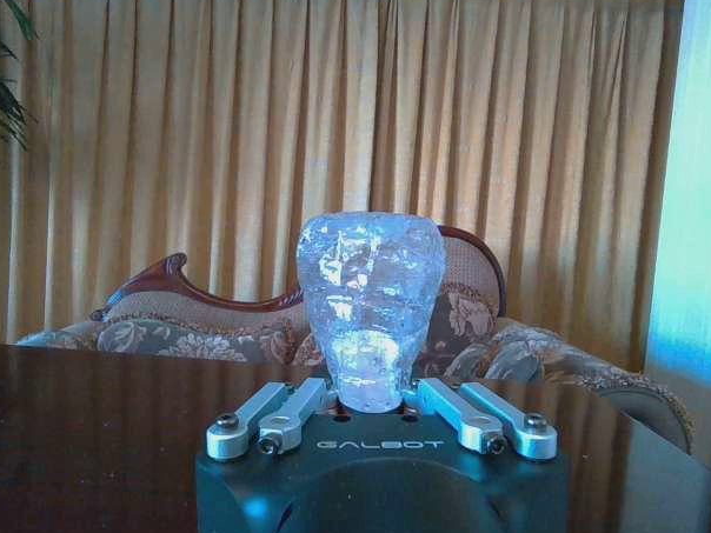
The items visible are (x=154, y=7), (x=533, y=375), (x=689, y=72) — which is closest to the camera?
(x=533, y=375)

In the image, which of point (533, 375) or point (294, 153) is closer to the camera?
point (533, 375)

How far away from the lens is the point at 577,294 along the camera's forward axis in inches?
98.72

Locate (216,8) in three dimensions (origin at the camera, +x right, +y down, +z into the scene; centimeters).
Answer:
(-71.6, -132.6, 233.8)

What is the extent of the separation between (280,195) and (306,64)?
692mm

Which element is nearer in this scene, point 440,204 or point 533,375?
point 533,375

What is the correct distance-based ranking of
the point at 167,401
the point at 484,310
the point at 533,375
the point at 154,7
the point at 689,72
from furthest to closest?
1. the point at 154,7
2. the point at 689,72
3. the point at 484,310
4. the point at 533,375
5. the point at 167,401

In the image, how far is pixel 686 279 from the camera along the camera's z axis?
189.1 centimetres

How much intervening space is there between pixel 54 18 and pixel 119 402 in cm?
260.6

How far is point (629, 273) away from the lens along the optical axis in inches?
98.26

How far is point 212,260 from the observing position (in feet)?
7.95

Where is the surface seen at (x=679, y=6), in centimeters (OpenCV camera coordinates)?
(167.8, -134.9, 243.2)

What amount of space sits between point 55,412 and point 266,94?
215.0 centimetres

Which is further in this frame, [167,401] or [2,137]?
[2,137]

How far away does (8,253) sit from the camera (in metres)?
2.37

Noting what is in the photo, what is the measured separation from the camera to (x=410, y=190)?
96.84 inches

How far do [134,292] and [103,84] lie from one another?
1224 millimetres

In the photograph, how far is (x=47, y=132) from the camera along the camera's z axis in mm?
2345

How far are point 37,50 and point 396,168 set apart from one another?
76.79 inches

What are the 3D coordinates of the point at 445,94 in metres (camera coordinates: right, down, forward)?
(0.473, -0.904, 2.436)

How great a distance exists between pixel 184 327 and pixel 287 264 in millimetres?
799

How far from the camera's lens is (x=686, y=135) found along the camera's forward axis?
1961 mm

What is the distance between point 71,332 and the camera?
164.8cm
